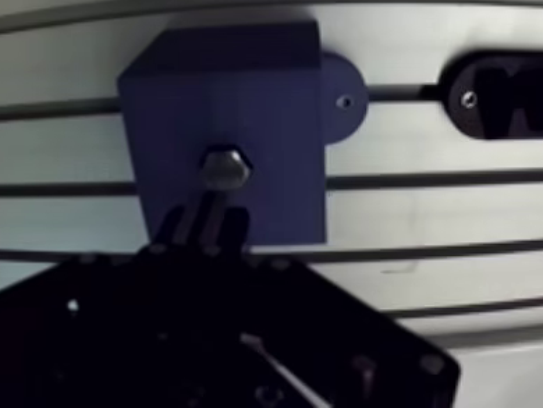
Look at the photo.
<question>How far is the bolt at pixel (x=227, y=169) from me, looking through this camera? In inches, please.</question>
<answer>7.6</answer>
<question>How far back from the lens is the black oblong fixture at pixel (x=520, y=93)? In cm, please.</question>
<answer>24.6</answer>
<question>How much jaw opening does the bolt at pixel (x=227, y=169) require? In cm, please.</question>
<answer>1.8</answer>
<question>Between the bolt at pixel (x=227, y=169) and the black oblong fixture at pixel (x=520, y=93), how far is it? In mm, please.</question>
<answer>147</answer>
